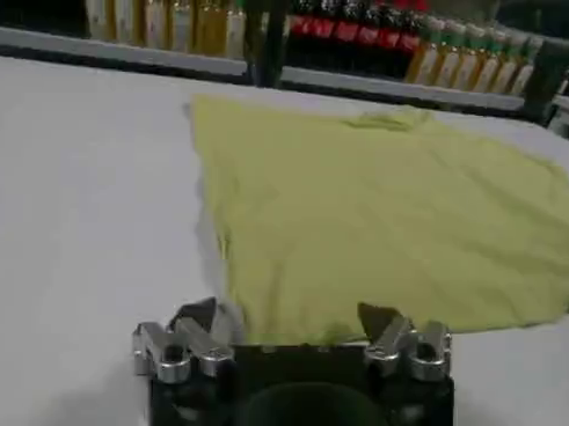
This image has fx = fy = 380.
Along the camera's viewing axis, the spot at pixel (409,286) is 28.3 cm out.
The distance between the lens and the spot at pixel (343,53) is 117.9 cm.
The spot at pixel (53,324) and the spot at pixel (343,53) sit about 116.3 cm from each other.
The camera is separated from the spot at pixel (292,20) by 108.5 cm.
